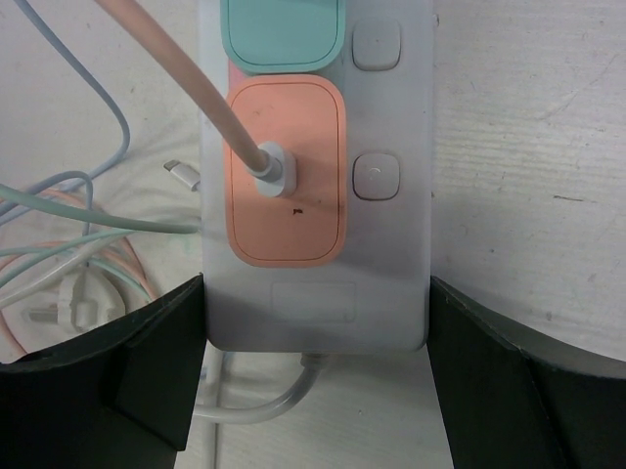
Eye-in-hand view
Quick one: tapping the salmon plug at (293,225) to move it nearer the socket. right or left side, as seen in the image?

Left

Would a left-to-right scan of this photo reach the socket before the teal plug at (284,29)?

No

In a coordinate system for this image where y increases upward, would the teal plug at (284,29) get a lower y value than the socket?

No

